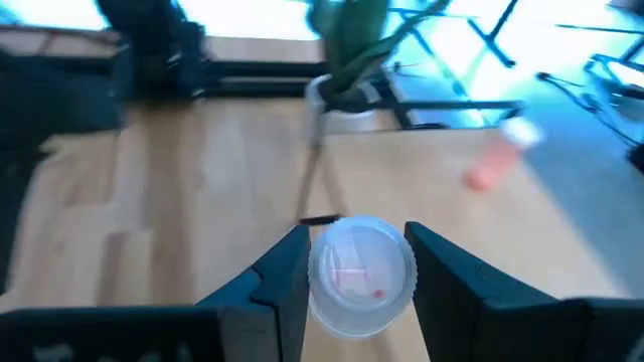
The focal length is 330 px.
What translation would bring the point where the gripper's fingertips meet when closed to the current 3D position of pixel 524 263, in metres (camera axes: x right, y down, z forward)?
(0.136, 0.043, 0.131)

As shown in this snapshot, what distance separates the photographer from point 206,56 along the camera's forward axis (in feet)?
1.692

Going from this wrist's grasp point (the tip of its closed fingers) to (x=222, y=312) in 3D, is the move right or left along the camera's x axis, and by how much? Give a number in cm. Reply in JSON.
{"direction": "left", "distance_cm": 2.3}

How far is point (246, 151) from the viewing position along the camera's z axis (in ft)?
1.447

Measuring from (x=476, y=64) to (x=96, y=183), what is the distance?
2.726 m

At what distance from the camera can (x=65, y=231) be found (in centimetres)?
32.8

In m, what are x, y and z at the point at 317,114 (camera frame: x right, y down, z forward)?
(-0.016, -0.091, 0.432)

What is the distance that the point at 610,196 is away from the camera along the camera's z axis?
1.860m

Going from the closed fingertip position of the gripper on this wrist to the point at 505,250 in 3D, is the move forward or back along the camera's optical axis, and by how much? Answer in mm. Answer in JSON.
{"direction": "forward", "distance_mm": 135}

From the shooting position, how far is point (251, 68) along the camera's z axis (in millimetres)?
525

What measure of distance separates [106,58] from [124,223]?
0.278 m

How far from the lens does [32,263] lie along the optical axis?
0.999 feet

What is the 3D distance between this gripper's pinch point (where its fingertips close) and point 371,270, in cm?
2.0

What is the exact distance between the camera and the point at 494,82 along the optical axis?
2399 millimetres

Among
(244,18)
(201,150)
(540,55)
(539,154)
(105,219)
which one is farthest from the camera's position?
(540,55)

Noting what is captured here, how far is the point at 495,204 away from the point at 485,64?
2694 mm

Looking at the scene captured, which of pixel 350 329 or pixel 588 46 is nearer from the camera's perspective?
pixel 350 329

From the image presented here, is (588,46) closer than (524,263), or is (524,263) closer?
(524,263)

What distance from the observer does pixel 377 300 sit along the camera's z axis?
0.089 metres

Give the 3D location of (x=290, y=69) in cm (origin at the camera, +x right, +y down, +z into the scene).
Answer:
(-6.6, -19.0, 54.7)

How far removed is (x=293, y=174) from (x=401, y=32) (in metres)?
0.215

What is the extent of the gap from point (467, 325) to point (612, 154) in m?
2.771

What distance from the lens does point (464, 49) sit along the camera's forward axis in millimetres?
2627

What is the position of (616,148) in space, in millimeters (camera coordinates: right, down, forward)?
(1942, -229, 2169)

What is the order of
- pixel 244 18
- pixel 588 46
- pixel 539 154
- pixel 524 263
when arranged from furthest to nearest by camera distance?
pixel 588 46 > pixel 539 154 > pixel 244 18 > pixel 524 263

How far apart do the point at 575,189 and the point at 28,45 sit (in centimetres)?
231.3

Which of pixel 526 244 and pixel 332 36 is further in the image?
pixel 332 36
